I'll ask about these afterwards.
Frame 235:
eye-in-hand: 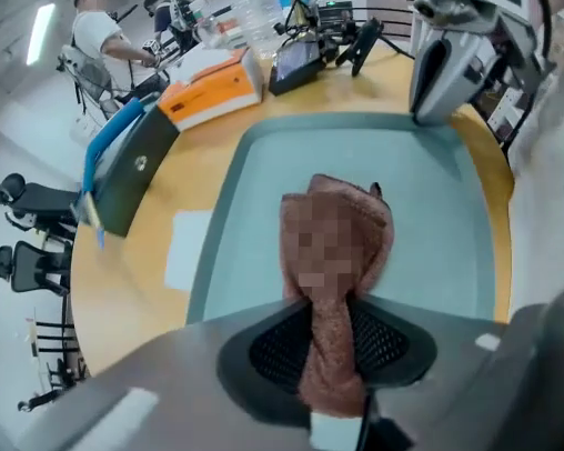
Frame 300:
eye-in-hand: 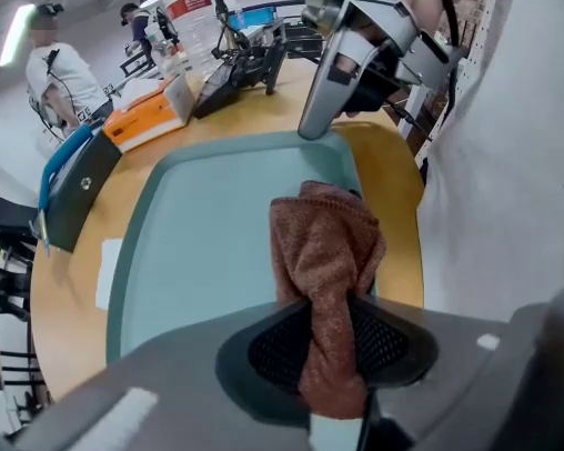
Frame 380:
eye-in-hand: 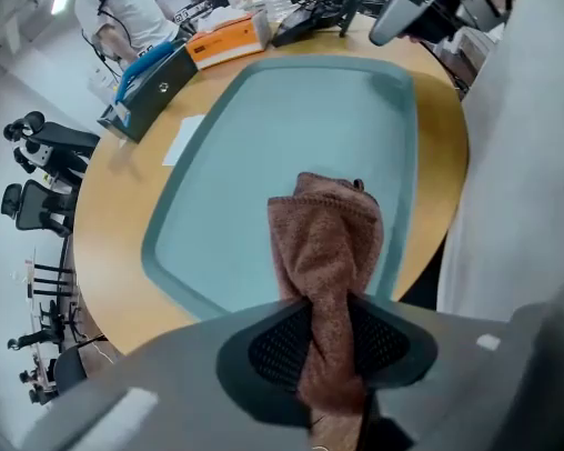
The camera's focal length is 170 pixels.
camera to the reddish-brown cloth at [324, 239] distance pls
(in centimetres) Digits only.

11.1

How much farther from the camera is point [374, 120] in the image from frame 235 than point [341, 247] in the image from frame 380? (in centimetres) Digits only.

3.3

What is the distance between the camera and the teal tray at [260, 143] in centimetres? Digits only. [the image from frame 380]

16.8

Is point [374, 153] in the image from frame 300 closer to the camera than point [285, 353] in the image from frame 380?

no

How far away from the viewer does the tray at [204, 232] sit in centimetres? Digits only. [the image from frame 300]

15.2

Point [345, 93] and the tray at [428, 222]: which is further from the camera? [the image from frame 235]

point [345, 93]

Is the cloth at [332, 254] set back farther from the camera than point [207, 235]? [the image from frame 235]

no

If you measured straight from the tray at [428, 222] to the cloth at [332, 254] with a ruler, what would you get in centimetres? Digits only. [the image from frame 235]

8.6

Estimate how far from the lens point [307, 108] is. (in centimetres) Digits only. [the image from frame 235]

18.9

